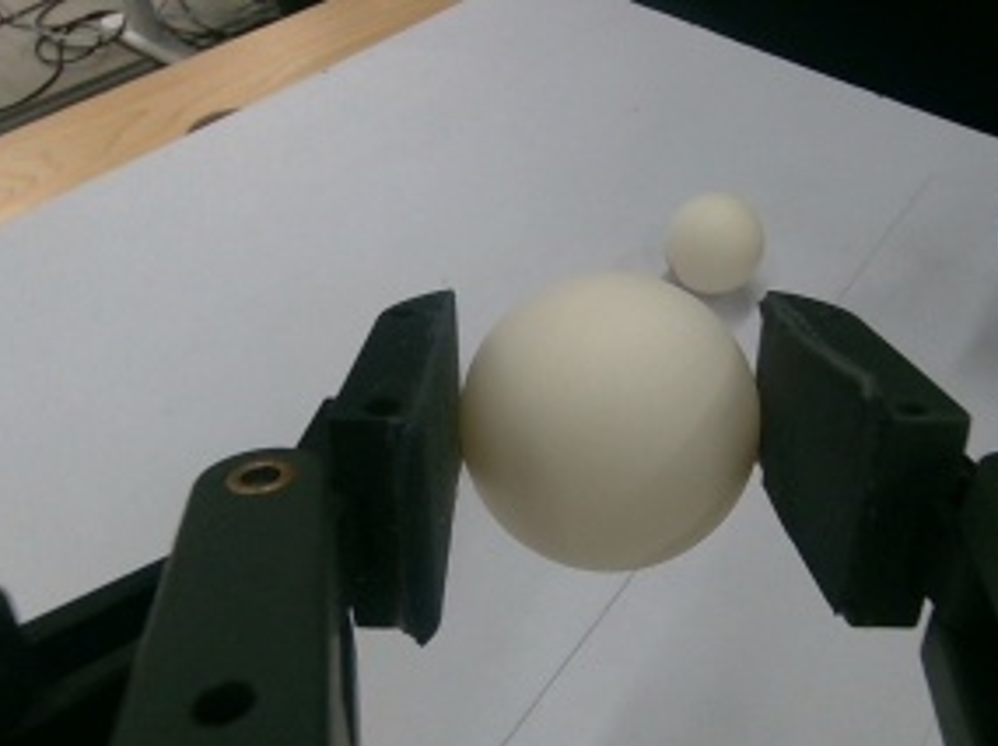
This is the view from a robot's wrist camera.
The white ball @ (716, 236) — how wide is it in reality, in cm? Answer in JSON. Answer: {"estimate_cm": 3.7}
